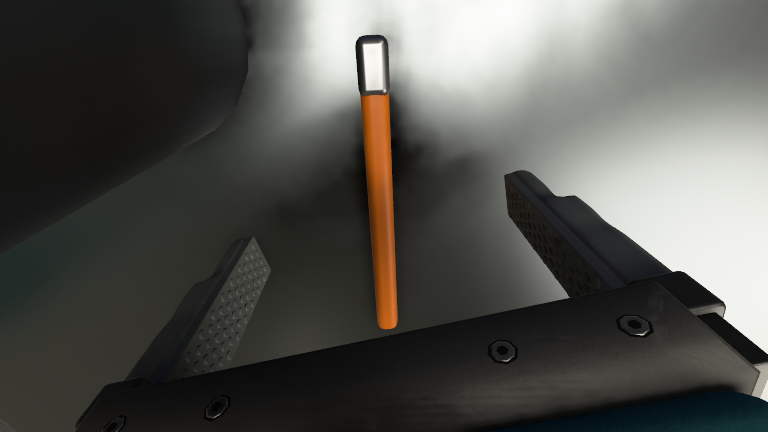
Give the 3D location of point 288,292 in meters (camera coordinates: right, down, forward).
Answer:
(-0.061, 0.049, 0.218)

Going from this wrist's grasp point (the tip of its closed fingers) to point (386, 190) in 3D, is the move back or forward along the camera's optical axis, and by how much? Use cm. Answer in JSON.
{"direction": "forward", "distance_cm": 2.0}

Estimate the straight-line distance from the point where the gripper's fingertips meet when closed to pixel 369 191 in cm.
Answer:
2.8

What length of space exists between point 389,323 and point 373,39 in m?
0.158

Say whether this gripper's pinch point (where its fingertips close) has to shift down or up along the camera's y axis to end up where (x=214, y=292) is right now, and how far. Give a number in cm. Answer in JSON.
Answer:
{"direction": "down", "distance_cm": 2.3}

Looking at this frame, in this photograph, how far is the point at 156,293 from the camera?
0.712 feet

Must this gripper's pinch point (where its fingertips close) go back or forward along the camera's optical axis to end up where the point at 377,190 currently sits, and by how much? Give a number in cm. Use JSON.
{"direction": "forward", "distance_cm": 2.0}

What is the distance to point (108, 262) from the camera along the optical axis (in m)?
0.206

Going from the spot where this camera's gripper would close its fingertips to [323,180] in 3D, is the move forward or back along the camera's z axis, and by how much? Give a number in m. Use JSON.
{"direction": "forward", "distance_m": 0.031}

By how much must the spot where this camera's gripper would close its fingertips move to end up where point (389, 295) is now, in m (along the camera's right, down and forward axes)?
(0.005, 0.043, 0.052)

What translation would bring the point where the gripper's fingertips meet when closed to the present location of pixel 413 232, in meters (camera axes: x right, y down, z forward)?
(0.019, 0.006, 0.047)

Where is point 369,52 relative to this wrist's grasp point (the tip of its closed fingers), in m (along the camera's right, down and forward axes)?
(-0.004, -0.072, -0.010)

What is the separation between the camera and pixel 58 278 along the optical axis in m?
0.210

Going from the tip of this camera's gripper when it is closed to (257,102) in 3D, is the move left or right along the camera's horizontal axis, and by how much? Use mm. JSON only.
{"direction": "left", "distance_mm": 59}

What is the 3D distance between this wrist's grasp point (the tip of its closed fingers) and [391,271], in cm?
5.2

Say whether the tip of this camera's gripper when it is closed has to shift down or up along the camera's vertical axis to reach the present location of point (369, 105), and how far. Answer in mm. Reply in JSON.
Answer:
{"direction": "up", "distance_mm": 53}

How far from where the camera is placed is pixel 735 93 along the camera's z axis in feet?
0.545

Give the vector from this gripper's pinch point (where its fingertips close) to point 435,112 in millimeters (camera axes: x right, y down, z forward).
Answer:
(27, -55, 15)
